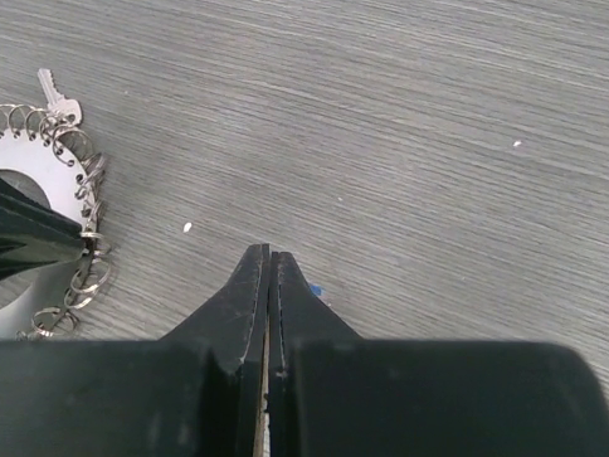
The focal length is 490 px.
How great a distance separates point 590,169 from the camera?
238mm

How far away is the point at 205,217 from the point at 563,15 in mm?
216

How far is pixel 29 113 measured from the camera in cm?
29.3

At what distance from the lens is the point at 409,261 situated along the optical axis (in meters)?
0.240

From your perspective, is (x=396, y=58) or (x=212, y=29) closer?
(x=396, y=58)

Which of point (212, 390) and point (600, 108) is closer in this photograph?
point (212, 390)

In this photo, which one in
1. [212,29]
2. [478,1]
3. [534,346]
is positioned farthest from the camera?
[212,29]

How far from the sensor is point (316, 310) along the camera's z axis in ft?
0.318

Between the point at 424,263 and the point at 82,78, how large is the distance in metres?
0.230

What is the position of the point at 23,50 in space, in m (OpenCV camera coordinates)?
(-0.185, -0.116, 0.306)

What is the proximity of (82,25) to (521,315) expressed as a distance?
0.998 feet

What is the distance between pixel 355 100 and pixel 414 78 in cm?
3.3

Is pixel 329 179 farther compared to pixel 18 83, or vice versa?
pixel 18 83

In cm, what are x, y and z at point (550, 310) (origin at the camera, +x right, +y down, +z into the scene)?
(10.9, 3.6, 22.6)

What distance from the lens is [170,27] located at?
0.962 feet

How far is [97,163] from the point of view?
278 mm

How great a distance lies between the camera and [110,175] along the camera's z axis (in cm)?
27.4

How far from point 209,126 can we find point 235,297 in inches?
7.42

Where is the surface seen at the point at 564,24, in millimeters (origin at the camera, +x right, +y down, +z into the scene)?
(135, -106, 257)

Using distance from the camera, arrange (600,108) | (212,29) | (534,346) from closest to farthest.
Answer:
(534,346) → (600,108) → (212,29)

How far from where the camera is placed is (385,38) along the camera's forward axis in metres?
0.270

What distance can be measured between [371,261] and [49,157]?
0.646 feet

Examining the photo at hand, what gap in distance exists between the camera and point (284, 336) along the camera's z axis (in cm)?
8.3
